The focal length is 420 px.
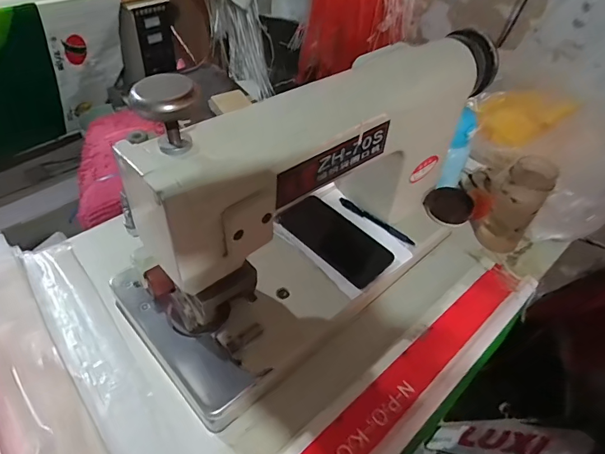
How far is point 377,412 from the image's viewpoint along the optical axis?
0.495 metres

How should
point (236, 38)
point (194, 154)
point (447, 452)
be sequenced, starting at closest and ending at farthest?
point (194, 154) < point (447, 452) < point (236, 38)

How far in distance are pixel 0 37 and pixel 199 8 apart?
32.74 inches

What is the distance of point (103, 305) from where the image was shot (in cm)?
57.0

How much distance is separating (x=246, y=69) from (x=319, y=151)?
50.54 inches

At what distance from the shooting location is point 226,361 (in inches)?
18.76

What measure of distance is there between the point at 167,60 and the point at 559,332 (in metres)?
1.522

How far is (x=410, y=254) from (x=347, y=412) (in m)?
0.230

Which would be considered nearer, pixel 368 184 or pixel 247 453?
pixel 247 453

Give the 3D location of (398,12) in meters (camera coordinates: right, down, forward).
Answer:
(0.229, -0.511, 1.004)

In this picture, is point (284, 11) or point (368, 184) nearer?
point (368, 184)

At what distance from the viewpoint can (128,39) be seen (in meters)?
1.509

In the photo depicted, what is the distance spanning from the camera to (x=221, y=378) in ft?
1.519

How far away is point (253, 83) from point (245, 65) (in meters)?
0.071

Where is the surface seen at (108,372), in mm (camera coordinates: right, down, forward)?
(-234, 176, 509)

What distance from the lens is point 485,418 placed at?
103.3 centimetres

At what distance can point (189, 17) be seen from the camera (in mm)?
1851

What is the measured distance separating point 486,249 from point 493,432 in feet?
1.832

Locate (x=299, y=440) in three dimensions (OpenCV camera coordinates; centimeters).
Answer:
(-0.3, 24.1, 47.7)

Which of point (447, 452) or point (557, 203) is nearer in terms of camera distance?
point (557, 203)

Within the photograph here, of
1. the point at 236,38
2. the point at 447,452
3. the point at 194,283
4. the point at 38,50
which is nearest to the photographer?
the point at 194,283

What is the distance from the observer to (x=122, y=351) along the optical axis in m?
0.528

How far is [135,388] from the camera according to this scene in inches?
19.68
